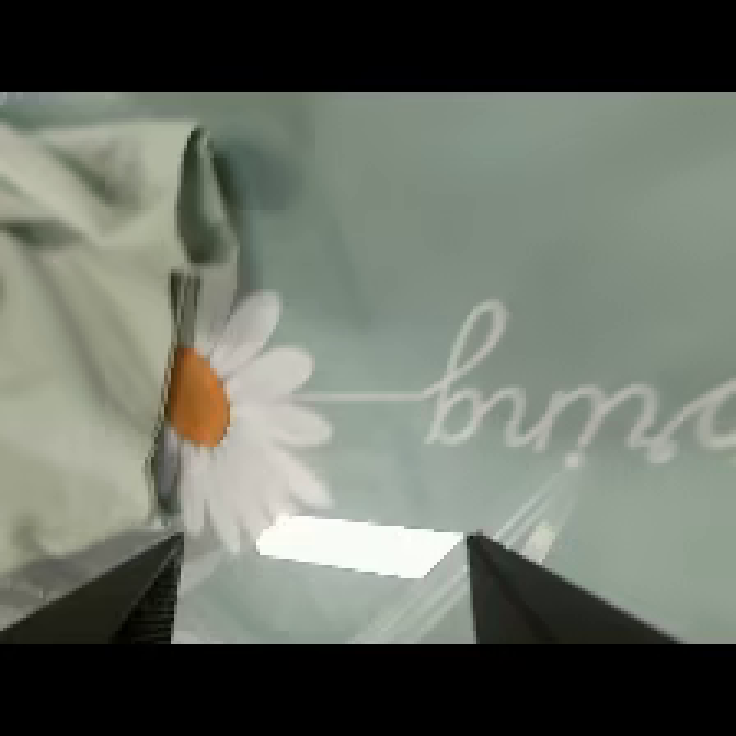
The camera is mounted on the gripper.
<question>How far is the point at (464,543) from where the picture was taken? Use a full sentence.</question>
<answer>Looking through the camera, the point at (464,543) is about 21.8 centimetres away.</answer>
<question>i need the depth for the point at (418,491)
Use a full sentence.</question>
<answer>Measured from the camera, the point at (418,491) is 22.1 centimetres away.</answer>
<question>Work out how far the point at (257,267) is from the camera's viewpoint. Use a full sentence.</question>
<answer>The distance between the lens and the point at (257,267) is 22.8 centimetres.</answer>
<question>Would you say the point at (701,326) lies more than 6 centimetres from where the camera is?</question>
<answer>Yes</answer>
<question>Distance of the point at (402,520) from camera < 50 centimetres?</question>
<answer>Yes</answer>
